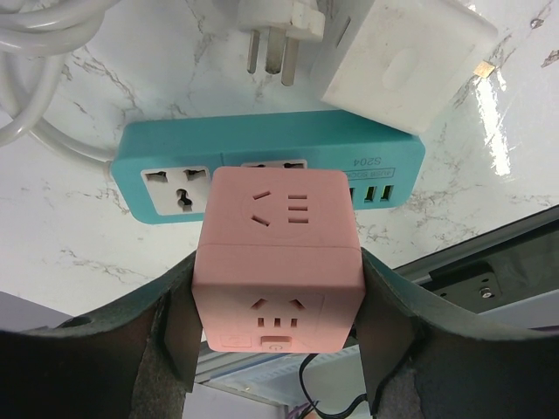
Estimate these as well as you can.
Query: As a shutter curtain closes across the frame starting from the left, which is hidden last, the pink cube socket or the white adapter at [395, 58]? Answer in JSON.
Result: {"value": "the white adapter"}
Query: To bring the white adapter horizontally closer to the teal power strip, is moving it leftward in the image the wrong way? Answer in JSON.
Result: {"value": "no"}
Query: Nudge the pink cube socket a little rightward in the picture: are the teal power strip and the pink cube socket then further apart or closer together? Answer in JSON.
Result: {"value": "further apart"}
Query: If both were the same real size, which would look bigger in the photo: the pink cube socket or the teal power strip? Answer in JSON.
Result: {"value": "the pink cube socket"}
